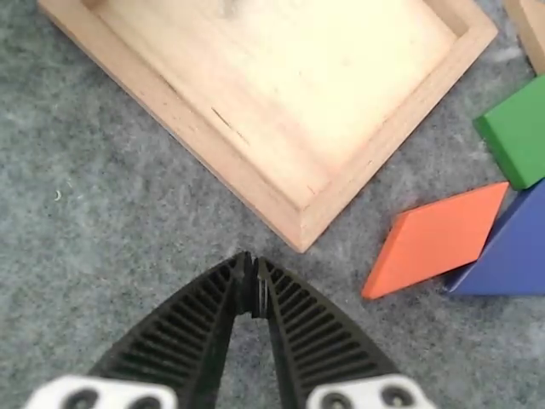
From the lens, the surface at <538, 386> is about 16cm away.
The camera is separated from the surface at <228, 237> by 14cm.
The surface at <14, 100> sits 13cm from the camera.
